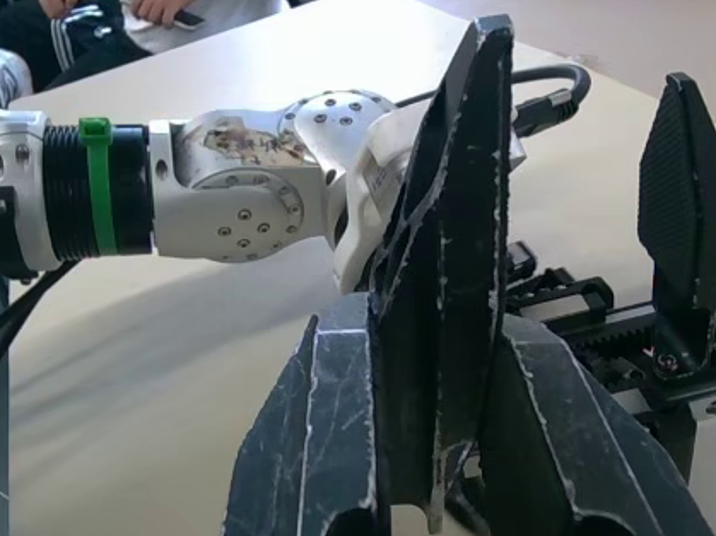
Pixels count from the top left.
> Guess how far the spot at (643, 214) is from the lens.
Roughly 17.6 cm from the viewpoint.
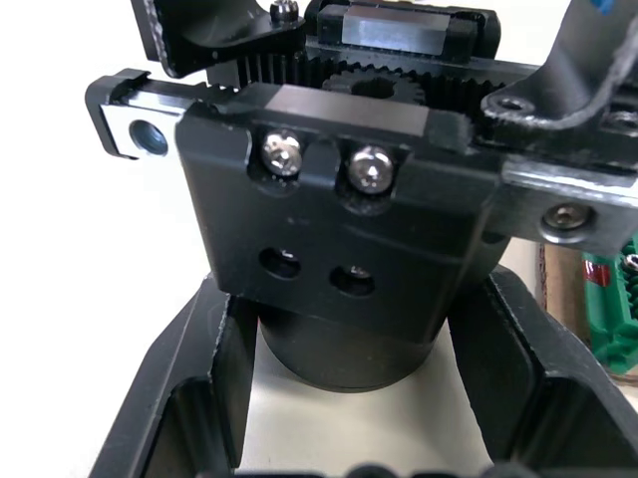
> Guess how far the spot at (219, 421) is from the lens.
Roughly 6.1 cm from the viewpoint.
